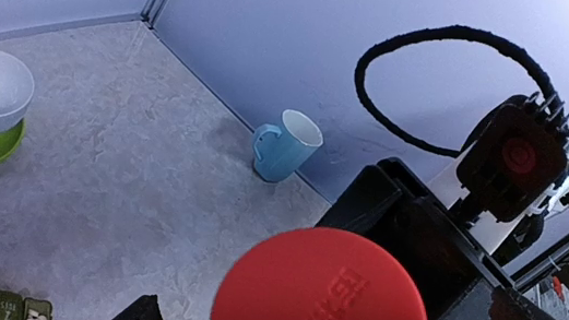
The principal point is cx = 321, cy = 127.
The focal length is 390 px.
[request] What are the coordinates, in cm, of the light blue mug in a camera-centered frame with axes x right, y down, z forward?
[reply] (-5.7, 2.9, 60.1)
